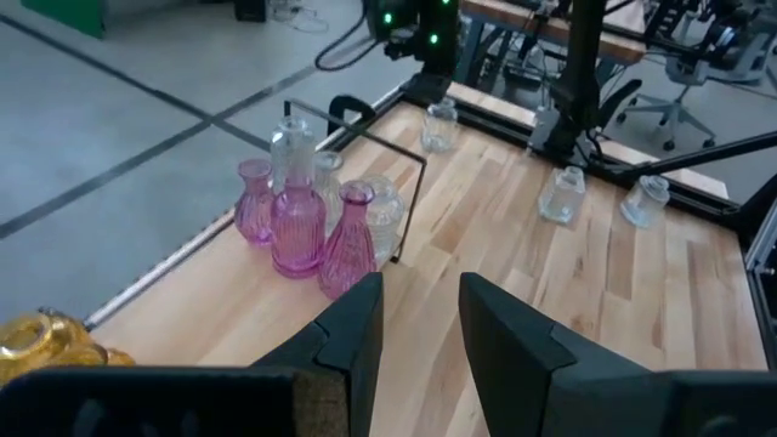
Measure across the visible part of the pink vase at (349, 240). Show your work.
Actual size ≈ 4.6 cm
Opposite edges: (330, 236), (371, 246)
Apparent size = √((371 − 330)² + (246 − 236)²) = 42 px
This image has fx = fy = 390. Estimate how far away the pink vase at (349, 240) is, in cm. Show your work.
Distance = focal length × actual size ÷ apparent size = 390 × 4.6 ÷ 42 = 42.7 cm
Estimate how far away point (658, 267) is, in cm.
64.5
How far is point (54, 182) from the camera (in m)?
1.719
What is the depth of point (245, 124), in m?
2.241
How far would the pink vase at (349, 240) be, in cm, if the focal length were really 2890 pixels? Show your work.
Distance = focal length × actual size ÷ apparent size = 2890 × 4.6 ÷ 42 = 316.5 cm
